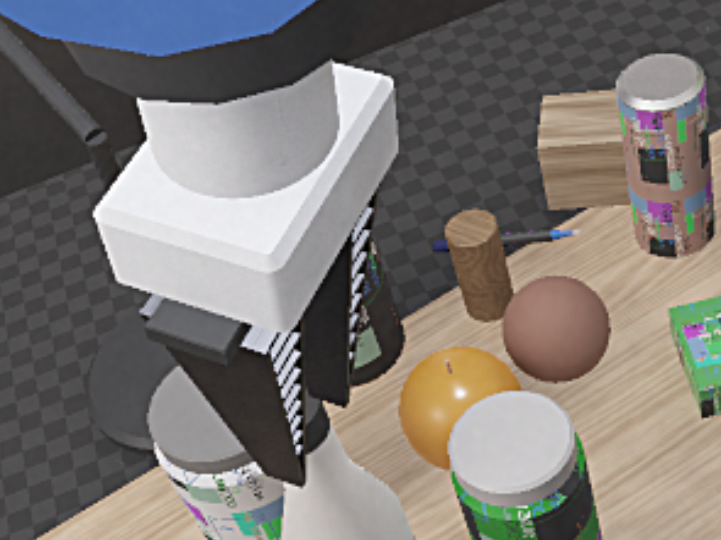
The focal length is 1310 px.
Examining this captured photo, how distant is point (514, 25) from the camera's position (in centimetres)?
110.0

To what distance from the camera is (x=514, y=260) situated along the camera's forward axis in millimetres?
906

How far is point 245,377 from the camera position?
1.129 feet

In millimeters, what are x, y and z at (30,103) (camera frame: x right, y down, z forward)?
(-579, -291, 2325)

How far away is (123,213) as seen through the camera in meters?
0.310

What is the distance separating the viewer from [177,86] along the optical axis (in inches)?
10.44

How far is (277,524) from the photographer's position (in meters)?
0.711

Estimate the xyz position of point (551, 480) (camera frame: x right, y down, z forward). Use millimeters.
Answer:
(87, 96, 591)

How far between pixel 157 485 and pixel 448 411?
0.706 ft

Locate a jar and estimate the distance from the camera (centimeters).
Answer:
[531, 519], 60.0 centimeters

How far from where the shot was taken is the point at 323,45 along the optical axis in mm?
269

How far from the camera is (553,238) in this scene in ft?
2.967
